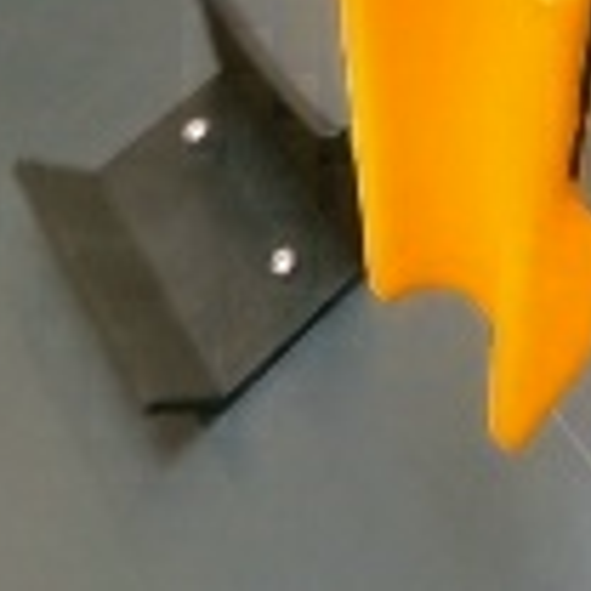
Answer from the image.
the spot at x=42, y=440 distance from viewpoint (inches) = 15.6
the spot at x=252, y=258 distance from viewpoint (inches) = 15.9
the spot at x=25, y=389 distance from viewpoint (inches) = 16.1
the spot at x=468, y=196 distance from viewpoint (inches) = 6.7
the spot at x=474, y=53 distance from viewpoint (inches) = 5.8
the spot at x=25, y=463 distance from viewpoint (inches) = 15.5
